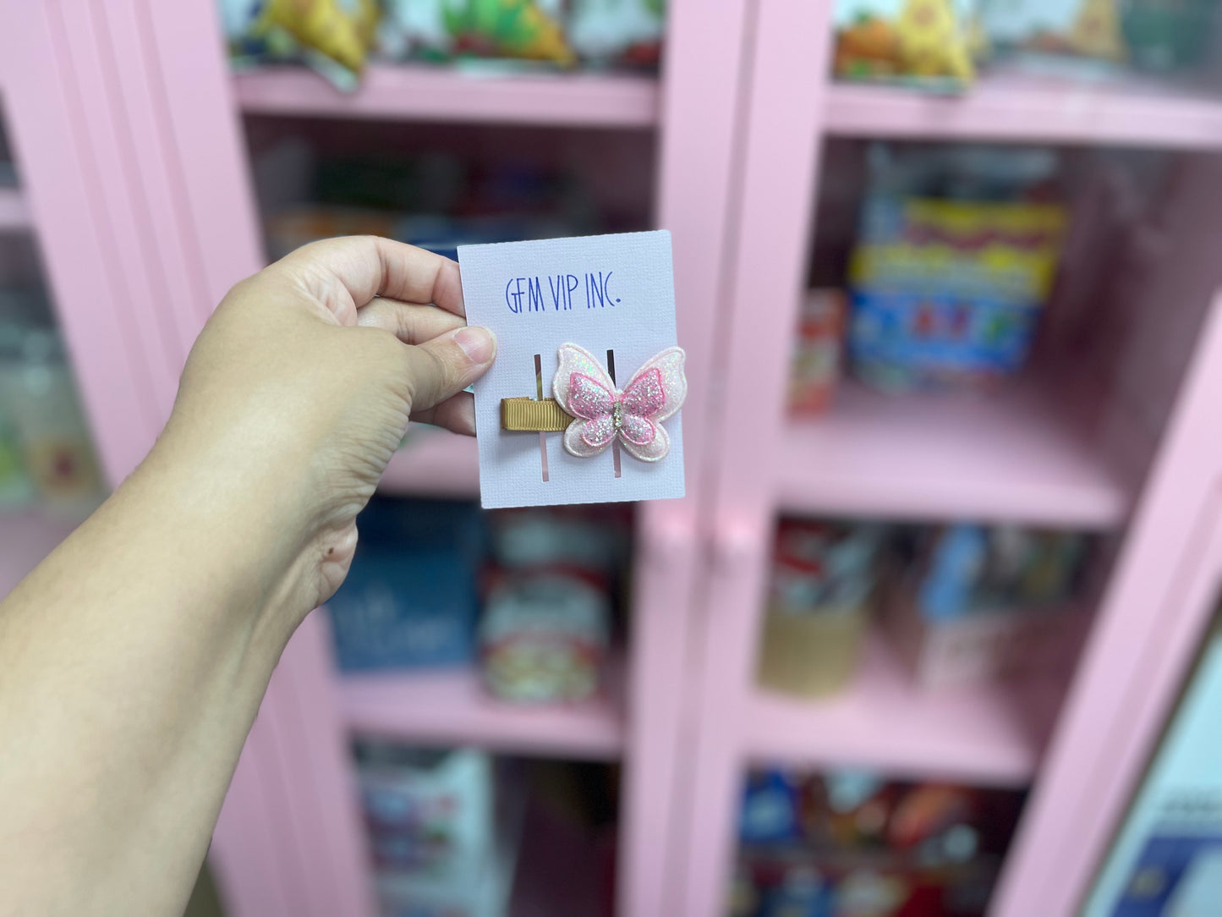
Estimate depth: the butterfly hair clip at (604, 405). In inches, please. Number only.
13

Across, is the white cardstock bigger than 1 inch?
Yes.

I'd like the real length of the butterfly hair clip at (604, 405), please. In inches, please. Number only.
2

